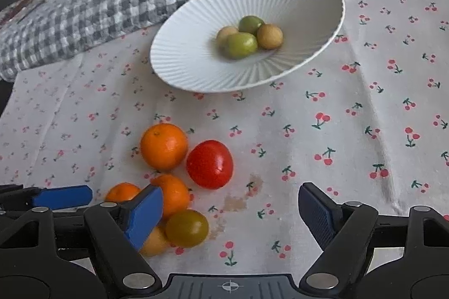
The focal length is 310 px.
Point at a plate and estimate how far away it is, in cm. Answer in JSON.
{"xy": [301, 3], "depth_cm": 33.8}
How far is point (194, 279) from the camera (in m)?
0.058
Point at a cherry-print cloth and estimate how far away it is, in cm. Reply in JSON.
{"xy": [434, 101], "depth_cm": 22.6}
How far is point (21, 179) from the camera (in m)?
0.344
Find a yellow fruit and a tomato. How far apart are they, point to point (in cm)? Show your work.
Yellow fruit: pixel (269, 35), depth ~ 31.7 cm
Tomato: pixel (210, 160), depth ~ 24.0 cm
Gap across the image ~ 13.0 cm
Depth gap = 31.7 - 24.0 = 7.7 cm
Total distance = sqrt(gap across the image**2 + depth gap**2) = sqrt(13.0**2 + 7.7**2) = 15.1 cm
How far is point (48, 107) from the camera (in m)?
0.430
